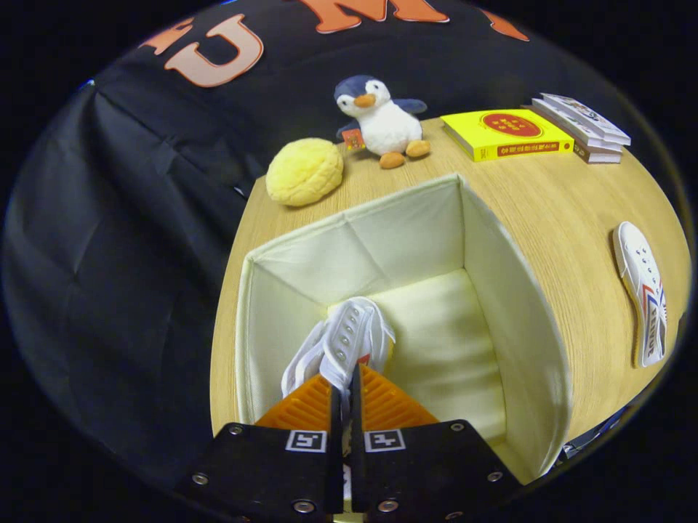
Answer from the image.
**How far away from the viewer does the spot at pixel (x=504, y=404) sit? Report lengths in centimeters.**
The depth is 16.8 cm.

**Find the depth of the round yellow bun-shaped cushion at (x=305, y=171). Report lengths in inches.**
It's roughly 15.2 in from the lens.

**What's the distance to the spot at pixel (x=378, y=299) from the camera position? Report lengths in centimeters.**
29.6 cm.

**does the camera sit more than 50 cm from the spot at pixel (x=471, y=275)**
No

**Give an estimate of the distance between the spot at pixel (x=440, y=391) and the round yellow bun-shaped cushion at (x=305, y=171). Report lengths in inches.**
approx 16.7 in

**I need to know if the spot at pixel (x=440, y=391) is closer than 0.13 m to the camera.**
No

